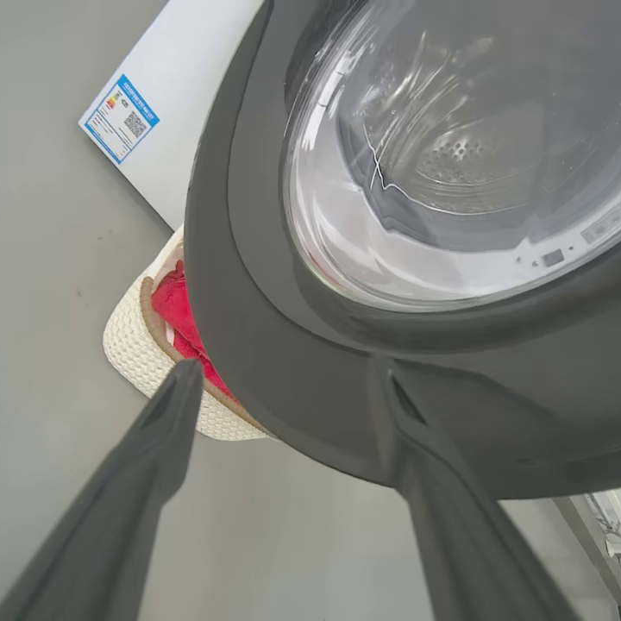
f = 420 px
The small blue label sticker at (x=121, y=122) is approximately 7.4 centimeters in width.
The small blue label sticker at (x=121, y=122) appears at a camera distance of 56.9 centimeters.
